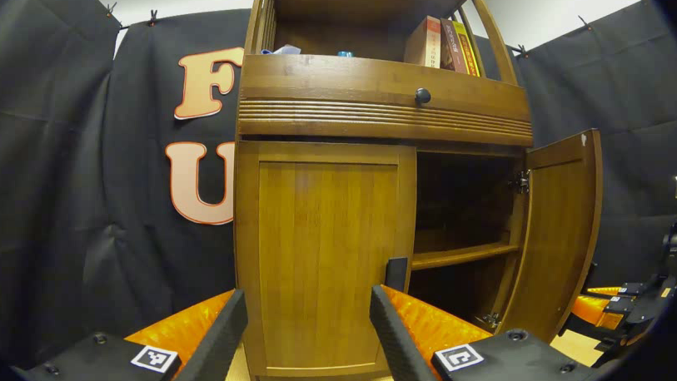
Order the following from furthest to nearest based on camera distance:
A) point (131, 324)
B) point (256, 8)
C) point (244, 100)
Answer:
1. point (131, 324)
2. point (256, 8)
3. point (244, 100)

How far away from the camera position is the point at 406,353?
8.5 cm

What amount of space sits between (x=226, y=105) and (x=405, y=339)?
0.937m

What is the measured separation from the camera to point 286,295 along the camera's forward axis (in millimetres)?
393

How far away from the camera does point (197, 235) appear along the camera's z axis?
0.858 metres

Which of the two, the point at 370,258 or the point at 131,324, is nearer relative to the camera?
the point at 370,258

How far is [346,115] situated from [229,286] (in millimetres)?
867

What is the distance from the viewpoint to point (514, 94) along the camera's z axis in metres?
0.440

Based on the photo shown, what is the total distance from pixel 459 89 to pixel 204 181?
0.825m

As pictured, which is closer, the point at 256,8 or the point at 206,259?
the point at 256,8

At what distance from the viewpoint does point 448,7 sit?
2.046 ft

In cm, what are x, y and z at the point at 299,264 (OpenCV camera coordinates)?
(-5.8, 13.0, 39.4)

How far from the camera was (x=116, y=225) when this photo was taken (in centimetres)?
71.0

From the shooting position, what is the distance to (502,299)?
0.488m

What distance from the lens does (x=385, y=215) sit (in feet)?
1.360

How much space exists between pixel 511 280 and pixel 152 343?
2.064 ft

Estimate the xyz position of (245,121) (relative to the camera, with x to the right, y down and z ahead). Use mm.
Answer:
(-134, -114, 356)

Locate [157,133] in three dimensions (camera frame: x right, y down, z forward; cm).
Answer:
(-66.7, -23.2, 80.2)

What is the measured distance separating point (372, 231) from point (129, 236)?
2.940 feet

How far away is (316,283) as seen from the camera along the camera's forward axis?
15.79 inches

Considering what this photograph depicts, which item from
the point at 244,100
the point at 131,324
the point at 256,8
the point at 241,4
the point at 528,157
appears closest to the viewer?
the point at 244,100

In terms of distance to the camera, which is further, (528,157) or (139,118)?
(139,118)
